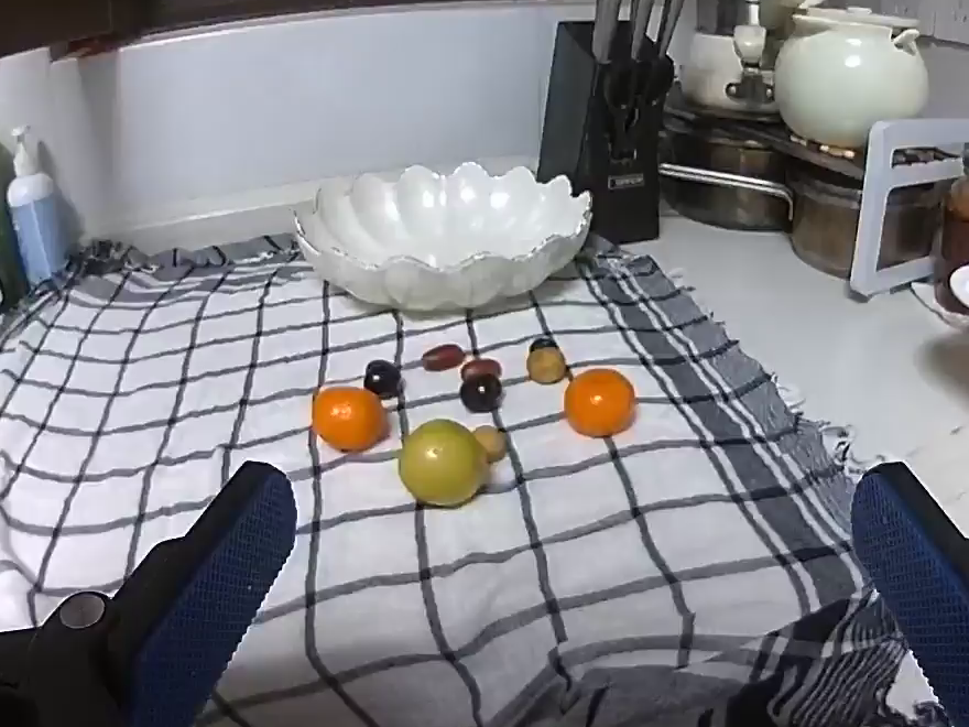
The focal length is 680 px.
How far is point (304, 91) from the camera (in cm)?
71.2
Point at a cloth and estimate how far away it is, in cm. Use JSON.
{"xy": [456, 706], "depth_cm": 26.6}
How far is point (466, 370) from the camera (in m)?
0.474
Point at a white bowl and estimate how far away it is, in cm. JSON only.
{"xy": [420, 238], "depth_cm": 71.8}
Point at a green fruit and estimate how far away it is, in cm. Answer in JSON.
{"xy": [444, 462], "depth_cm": 34.6}
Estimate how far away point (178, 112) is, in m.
0.657
